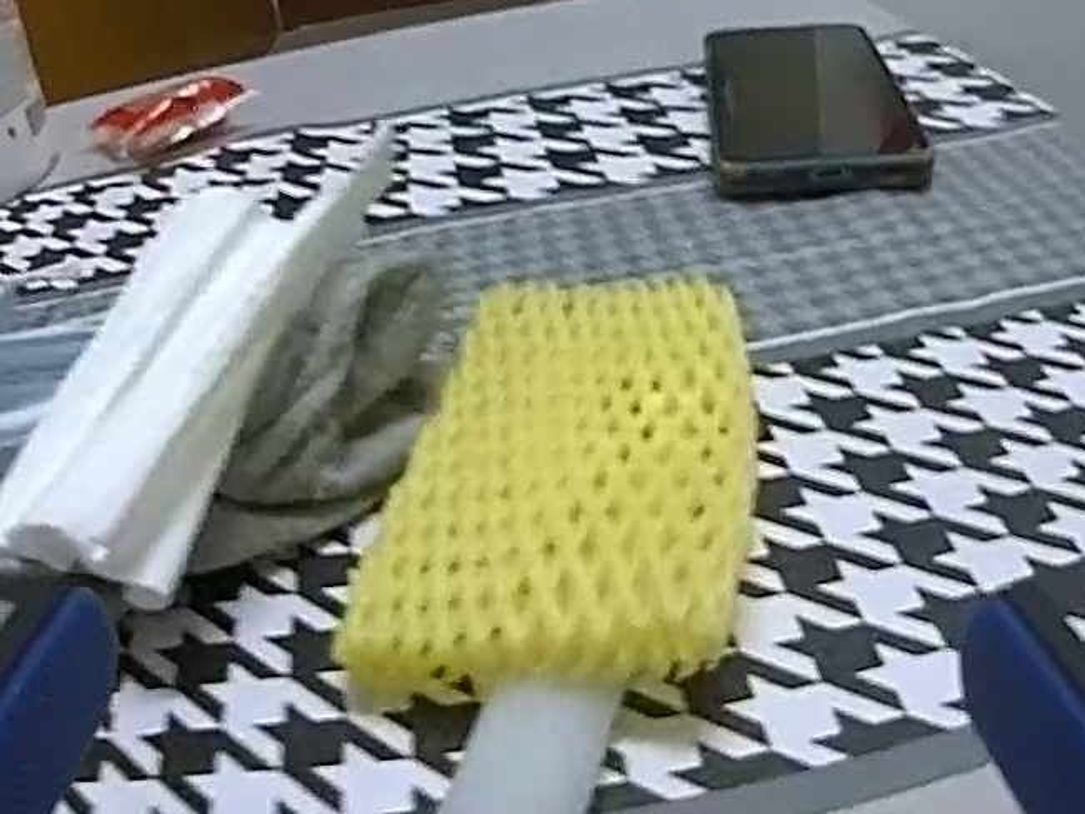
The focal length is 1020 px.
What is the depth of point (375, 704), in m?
0.177
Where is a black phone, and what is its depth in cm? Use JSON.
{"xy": [805, 104], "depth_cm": 37.4}
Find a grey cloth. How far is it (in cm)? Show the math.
Position in the image: (344, 397)
Edges: (271, 554), (412, 248)
Span in pixels = √((412 - 271)² + (554 - 248)²) = 337 px
True span ≈ 7.4 cm
Depth = focal length × true span / span in pixels = 1020 × 7.4 / 337 = 22.4 cm
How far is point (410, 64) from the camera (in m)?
0.532
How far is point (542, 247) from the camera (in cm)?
32.6
